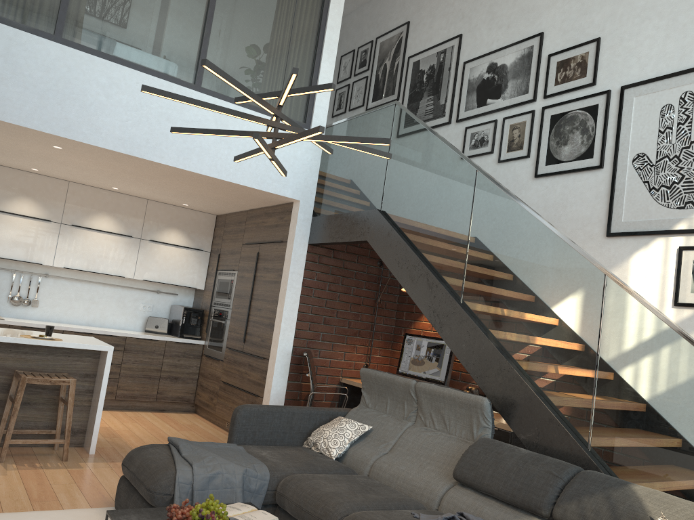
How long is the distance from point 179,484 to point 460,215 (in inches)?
98.2

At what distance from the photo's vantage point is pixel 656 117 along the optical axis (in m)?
4.38

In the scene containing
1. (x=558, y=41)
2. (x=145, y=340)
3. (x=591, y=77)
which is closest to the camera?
(x=591, y=77)

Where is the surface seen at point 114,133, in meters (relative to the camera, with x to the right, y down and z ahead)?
(-1.87, -1.02, 4.83)

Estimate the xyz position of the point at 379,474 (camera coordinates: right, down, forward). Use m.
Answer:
(0.20, 1.33, 3.72)

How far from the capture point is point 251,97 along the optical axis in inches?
101

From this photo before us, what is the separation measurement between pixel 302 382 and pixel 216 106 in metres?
3.68

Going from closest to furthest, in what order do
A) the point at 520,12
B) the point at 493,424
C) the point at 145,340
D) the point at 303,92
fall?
1. the point at 303,92
2. the point at 493,424
3. the point at 520,12
4. the point at 145,340

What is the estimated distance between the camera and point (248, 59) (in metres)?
5.55

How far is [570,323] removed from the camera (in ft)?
11.0

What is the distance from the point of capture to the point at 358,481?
3.48 m

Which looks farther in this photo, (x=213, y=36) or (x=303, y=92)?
(x=213, y=36)

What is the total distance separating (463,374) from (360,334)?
1181 mm

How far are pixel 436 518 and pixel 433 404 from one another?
1.07m

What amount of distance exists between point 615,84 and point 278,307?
348 centimetres

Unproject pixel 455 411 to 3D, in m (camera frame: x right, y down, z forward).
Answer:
(0.67, 0.94, 3.73)

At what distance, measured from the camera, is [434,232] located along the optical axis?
4428 millimetres

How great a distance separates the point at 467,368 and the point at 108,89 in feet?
11.5

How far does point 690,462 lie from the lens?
2733mm

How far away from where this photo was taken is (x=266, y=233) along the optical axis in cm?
629

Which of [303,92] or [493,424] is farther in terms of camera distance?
[493,424]

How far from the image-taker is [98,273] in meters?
6.71

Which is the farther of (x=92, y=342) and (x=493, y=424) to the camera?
(x=92, y=342)
